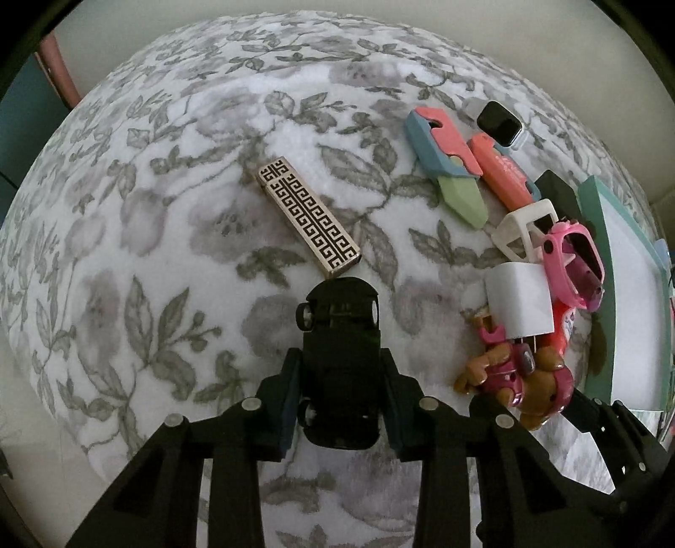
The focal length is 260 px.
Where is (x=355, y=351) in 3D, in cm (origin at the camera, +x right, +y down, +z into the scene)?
(0.8, 2.5, 10.4)

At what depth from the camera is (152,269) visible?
0.437 ft

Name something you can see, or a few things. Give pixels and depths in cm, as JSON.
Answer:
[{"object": "grey floral plush blanket", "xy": [169, 236], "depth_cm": 13.9}, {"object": "small black toy car", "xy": [340, 371], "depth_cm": 10.1}]

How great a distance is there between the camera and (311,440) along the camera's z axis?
0.314 ft

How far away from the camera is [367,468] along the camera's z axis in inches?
4.45

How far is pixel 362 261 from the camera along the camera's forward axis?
5.56 inches

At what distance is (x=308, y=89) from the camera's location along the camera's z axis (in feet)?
0.589

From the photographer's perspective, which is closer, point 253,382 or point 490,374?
point 490,374

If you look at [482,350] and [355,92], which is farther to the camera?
[355,92]

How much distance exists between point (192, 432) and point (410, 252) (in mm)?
137

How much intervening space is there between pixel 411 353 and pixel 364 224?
0.252 ft

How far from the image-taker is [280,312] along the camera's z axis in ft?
0.432

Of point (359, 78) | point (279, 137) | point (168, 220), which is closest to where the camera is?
point (168, 220)

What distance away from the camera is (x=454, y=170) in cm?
14.3

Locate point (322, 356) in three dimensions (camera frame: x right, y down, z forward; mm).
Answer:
(-6, 28, 105)

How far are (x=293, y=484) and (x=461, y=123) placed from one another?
0.299m

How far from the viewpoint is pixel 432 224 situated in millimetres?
150

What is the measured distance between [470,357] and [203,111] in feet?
0.919
